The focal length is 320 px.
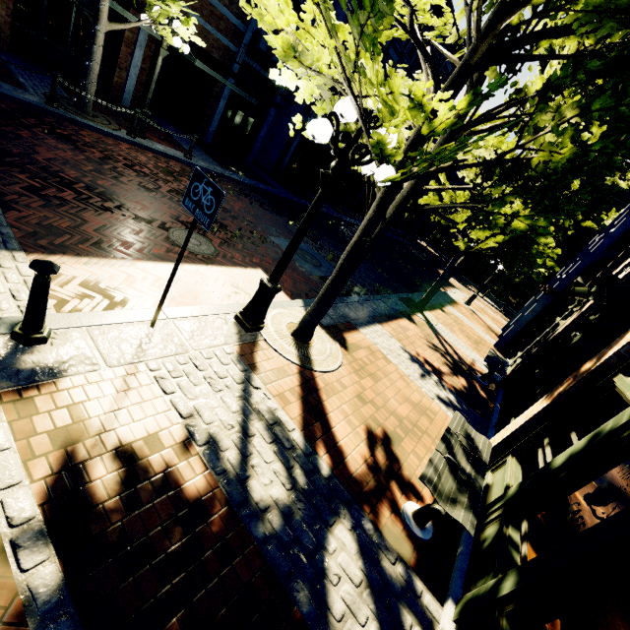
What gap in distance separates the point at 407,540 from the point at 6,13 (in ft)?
54.7

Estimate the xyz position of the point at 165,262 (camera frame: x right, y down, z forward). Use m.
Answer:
(-2.66, -0.94, 5.61)

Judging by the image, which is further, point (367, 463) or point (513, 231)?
point (513, 231)

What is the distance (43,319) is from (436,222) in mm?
48353

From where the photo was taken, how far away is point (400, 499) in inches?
157

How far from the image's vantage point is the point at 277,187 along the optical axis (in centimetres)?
1678

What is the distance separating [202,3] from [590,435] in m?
18.0

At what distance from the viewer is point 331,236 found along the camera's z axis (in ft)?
49.3

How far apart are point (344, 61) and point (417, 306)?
10.4 m

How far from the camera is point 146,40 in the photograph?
11.9 meters

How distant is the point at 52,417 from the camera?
2.63 metres

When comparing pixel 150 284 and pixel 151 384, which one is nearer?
pixel 151 384

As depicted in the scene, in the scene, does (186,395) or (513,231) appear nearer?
(186,395)

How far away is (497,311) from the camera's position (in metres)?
28.5

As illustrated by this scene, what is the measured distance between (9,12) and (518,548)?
57.3 feet

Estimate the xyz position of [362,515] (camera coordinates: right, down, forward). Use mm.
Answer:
(528, 2215, 3482)

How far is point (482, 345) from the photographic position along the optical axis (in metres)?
13.7

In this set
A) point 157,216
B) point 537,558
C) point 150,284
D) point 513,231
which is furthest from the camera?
point 513,231

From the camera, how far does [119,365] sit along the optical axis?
332cm

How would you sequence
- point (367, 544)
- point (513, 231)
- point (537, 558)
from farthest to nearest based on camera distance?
point (513, 231), point (367, 544), point (537, 558)

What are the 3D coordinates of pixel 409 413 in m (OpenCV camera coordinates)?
(1.72, 1.81, 5.78)

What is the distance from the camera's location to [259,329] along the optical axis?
17.0 ft

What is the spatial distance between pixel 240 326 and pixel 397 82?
4.56 metres
